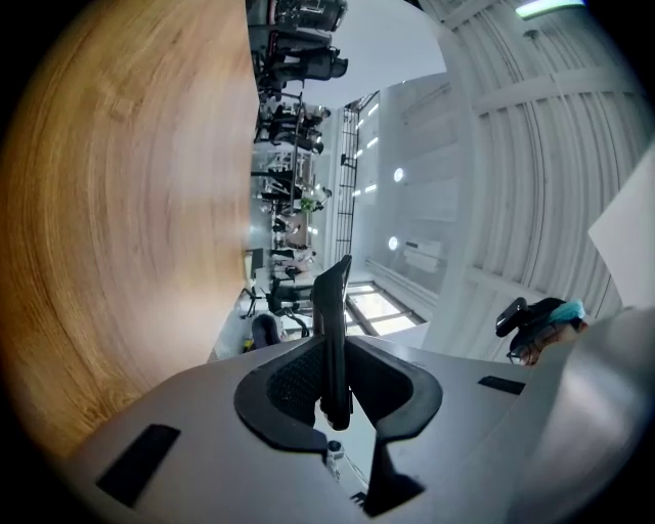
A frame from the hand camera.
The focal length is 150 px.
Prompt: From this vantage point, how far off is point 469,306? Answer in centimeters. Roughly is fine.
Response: 145 cm

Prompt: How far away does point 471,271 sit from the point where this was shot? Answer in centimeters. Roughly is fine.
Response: 137 cm

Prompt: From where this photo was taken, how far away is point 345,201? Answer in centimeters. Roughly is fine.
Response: 578 cm

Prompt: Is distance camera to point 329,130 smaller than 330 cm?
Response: no

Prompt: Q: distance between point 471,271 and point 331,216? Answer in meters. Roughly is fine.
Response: 4.99 m

